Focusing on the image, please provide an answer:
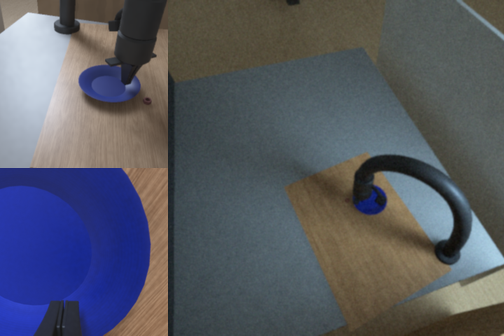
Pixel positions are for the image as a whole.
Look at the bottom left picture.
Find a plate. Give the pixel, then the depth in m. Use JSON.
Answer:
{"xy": [36, 247], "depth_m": 0.117}

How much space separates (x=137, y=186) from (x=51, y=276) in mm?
75

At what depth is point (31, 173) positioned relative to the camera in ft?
0.320

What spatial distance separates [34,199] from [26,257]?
0.120 feet

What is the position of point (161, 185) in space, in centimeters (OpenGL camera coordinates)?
(4.3, 3.7, -10.6)

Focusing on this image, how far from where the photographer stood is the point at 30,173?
0.097 m

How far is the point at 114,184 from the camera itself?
9.1cm

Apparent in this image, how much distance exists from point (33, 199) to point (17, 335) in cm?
9.3

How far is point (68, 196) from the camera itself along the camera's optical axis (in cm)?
10.3

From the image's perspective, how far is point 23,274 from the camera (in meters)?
0.124

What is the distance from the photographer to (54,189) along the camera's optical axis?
0.336ft

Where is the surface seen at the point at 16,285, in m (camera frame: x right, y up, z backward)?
(-0.045, -0.023, -0.128)

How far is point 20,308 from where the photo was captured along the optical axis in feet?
0.436

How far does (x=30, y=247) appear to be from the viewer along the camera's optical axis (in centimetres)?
11.7
